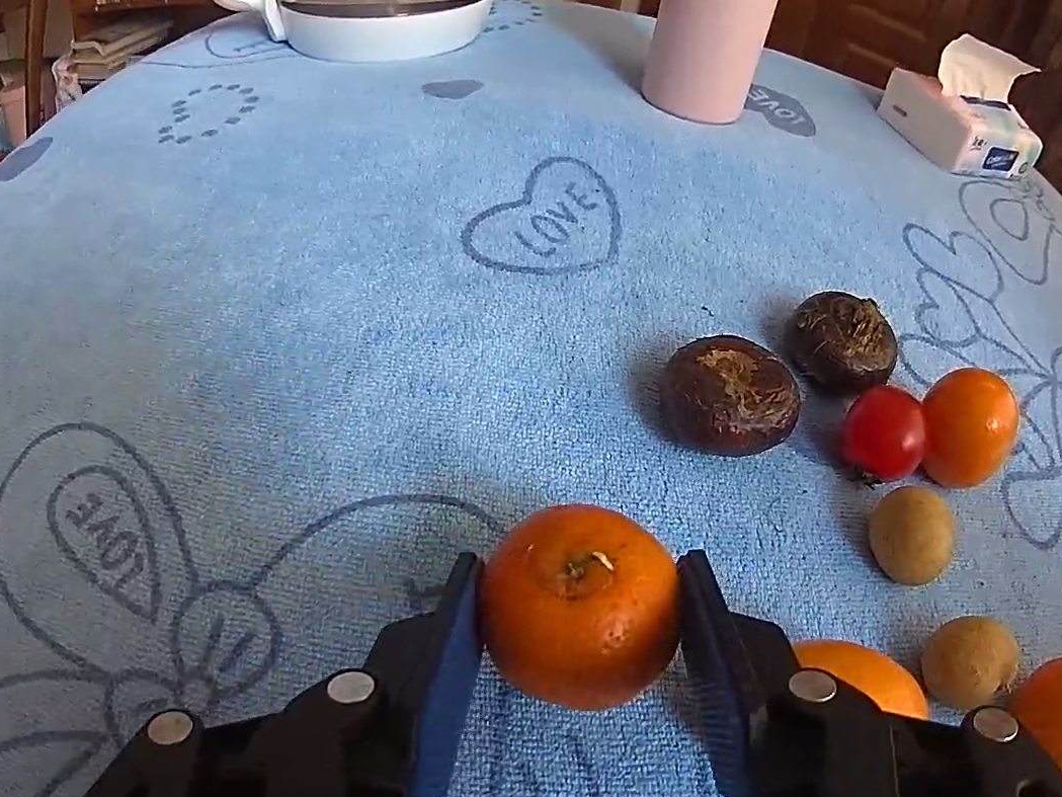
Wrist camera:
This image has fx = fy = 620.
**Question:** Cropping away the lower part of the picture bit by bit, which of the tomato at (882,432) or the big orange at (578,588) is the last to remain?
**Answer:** the tomato

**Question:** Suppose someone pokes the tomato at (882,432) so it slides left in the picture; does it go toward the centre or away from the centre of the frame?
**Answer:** toward the centre

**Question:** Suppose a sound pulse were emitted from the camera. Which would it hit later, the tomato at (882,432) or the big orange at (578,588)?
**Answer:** the tomato

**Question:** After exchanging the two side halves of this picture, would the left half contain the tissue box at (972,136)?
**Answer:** yes

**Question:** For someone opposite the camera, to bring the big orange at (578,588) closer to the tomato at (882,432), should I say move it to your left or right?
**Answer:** left

